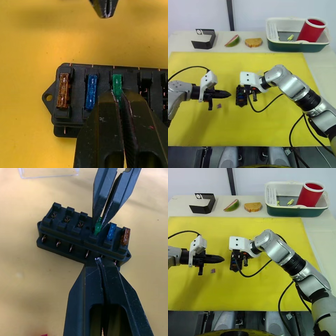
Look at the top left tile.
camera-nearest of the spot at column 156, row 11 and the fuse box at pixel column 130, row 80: fuse box at pixel column 130, row 80
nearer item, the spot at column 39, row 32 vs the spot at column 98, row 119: spot at column 98, row 119
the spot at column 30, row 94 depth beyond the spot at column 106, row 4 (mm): 41
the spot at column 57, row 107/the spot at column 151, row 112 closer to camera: spot at column 151, row 112
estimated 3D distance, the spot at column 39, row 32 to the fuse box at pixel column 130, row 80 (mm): 84
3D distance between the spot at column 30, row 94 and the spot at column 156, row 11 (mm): 125
